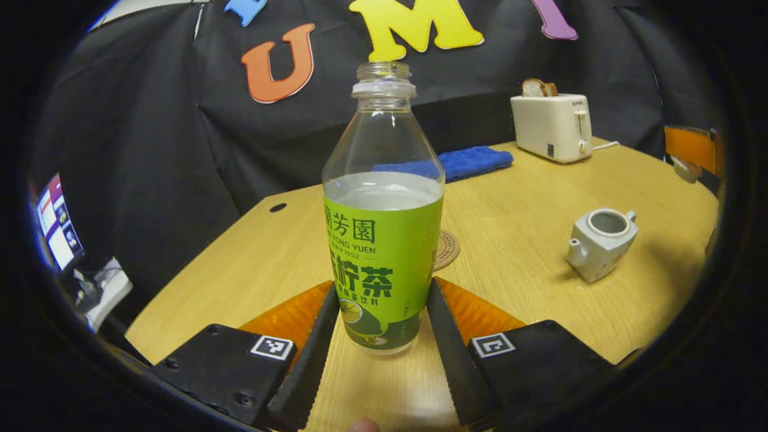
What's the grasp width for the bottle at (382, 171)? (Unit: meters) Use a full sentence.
To grasp the bottle at (382, 171), the gripper must open about 0.052 meters.
